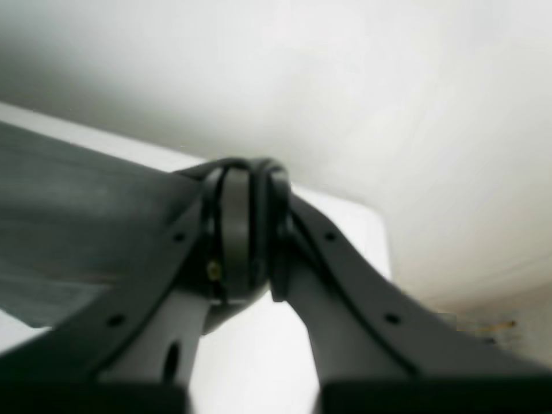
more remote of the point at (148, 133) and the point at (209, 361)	The point at (148, 133)
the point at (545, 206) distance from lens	76 cm
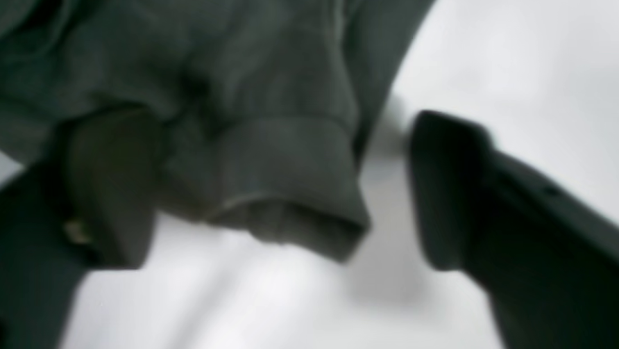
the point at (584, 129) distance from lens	16 cm
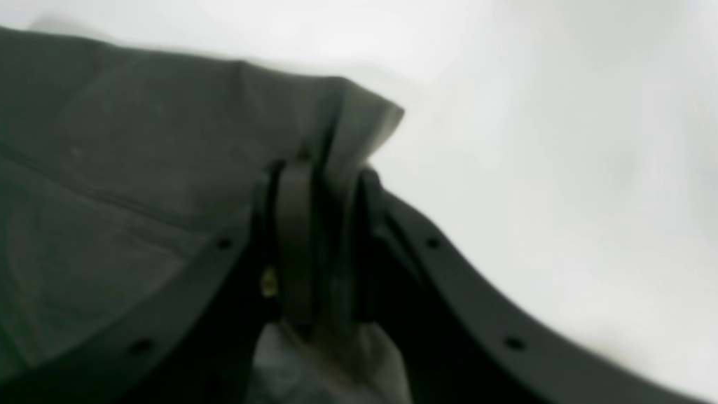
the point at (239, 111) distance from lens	14 cm
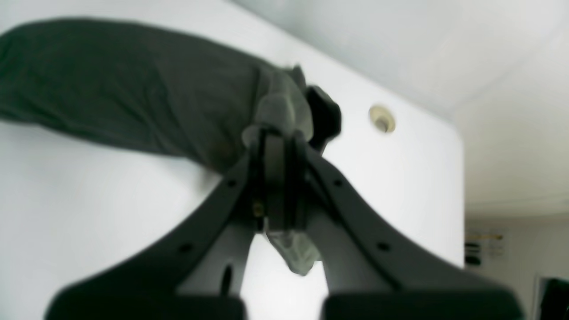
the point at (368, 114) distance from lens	47 cm
